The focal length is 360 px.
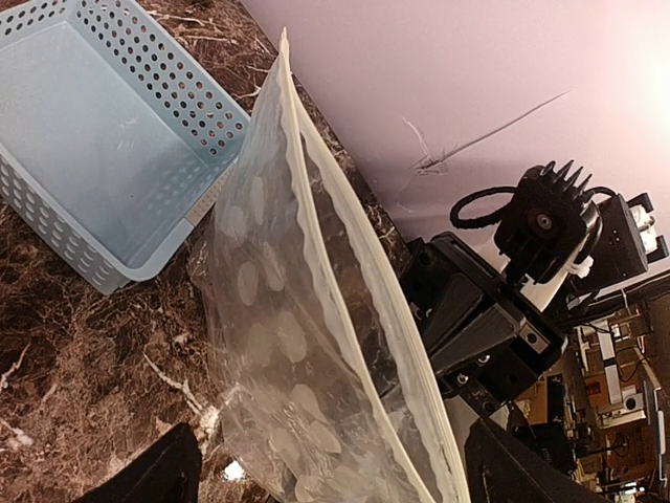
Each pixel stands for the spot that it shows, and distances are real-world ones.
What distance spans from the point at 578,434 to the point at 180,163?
13.922ft

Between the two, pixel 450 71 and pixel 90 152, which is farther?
pixel 450 71

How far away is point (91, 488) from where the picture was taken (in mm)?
184

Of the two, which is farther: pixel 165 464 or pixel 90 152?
pixel 90 152

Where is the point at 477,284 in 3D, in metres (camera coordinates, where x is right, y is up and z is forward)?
(0.079, -0.016, 0.176)

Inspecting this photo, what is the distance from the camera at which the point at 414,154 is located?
649 mm

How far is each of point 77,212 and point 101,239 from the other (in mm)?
32

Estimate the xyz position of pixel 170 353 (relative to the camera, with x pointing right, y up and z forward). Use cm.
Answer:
(-13.3, -8.6, 27.9)

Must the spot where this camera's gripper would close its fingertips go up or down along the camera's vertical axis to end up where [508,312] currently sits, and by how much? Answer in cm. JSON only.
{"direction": "up", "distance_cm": 2.4}

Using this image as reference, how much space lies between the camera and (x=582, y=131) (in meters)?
0.488

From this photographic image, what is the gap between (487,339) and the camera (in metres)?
0.156

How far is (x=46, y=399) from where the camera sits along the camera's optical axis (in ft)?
0.621

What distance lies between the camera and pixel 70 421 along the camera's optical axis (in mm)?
196

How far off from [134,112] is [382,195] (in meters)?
0.505

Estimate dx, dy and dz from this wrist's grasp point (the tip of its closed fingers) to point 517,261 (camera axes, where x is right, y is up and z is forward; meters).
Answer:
(0.089, 0.050, 0.063)

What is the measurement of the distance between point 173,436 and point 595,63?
696 millimetres

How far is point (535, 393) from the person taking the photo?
294.3cm

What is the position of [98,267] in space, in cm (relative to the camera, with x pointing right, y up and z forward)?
(-15.6, -1.0, 21.3)

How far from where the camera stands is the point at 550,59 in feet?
1.501

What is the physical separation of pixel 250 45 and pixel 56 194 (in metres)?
0.432

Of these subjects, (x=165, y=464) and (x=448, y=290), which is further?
(x=448, y=290)

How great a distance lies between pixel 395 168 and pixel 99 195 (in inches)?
21.18

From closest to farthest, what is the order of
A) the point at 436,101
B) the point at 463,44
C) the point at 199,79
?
the point at 199,79, the point at 463,44, the point at 436,101

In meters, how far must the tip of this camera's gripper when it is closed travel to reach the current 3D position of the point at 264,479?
0.260

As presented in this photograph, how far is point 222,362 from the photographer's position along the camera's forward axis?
313 millimetres

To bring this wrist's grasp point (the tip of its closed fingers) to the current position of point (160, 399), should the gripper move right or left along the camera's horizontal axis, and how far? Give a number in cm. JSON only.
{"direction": "left", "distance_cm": 13.8}

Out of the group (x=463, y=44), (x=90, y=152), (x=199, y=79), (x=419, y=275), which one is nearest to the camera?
(x=419, y=275)
